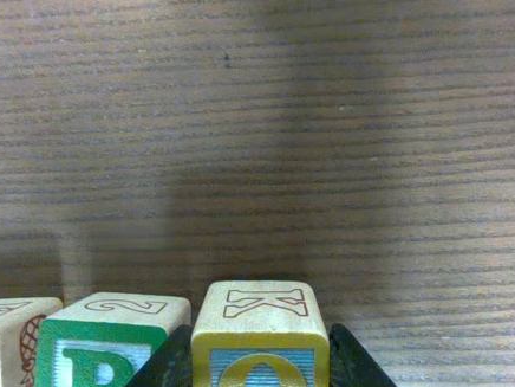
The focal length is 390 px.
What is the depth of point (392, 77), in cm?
11.5
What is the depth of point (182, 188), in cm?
11.6
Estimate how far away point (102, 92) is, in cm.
11.6
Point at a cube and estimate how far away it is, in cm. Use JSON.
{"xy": [259, 333], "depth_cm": 7.8}
